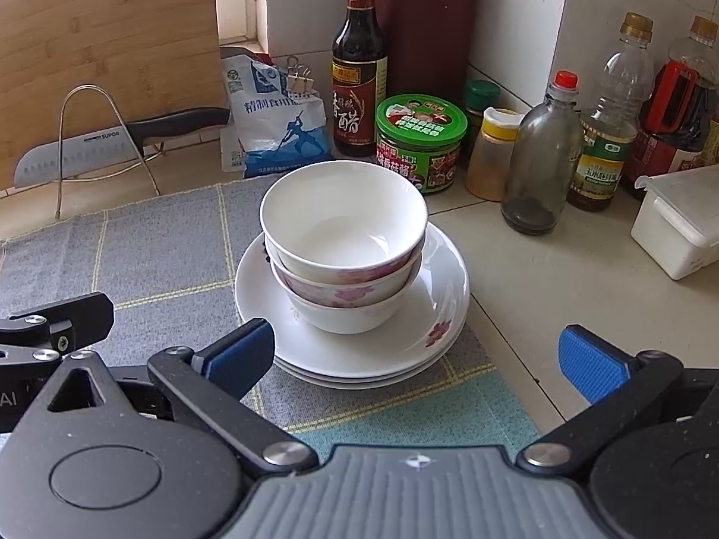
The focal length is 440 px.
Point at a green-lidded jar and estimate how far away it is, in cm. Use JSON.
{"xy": [421, 130], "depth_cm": 46.4}
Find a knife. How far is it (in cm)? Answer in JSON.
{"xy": [88, 152], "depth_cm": 40.6}
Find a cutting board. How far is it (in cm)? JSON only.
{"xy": [124, 21], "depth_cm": 38.7}
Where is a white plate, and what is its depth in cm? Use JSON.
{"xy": [434, 304], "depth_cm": 34.3}
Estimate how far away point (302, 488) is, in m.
0.047
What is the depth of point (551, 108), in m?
0.393
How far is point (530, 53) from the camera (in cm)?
45.3
